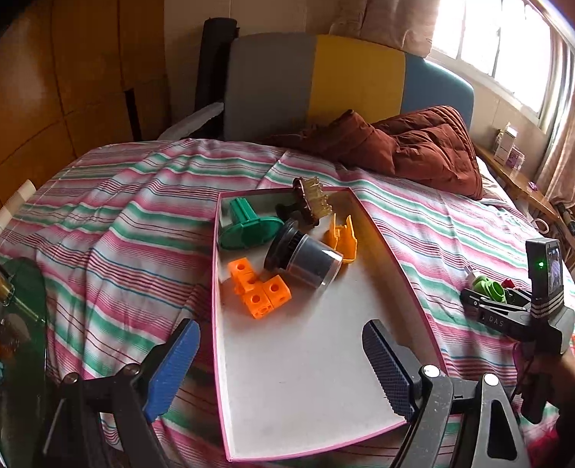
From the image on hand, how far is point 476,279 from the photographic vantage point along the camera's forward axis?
0.241m

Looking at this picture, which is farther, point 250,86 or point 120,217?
point 250,86

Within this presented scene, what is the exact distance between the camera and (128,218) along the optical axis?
0.300 m

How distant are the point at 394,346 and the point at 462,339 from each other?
20.8 cm

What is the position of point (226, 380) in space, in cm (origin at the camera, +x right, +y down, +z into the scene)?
(-5.0, 11.8, 16.0)

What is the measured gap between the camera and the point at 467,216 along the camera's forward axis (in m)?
0.394

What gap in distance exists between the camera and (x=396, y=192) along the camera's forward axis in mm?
407

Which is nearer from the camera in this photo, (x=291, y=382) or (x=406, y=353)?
(x=406, y=353)

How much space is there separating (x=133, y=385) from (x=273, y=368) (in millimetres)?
141

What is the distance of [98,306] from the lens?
0.188 meters

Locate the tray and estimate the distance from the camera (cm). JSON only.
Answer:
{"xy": [378, 240], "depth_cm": 26.5}

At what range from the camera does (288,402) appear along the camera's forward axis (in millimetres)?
153

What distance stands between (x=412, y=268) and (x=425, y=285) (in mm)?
29

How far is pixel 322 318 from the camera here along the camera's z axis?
0.695 ft

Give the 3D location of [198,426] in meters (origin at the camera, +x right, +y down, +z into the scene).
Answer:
(-0.070, 0.150, 0.129)

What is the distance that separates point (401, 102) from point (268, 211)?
0.857 meters

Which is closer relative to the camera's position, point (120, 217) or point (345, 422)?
point (345, 422)

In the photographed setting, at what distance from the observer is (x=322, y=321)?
21.0cm
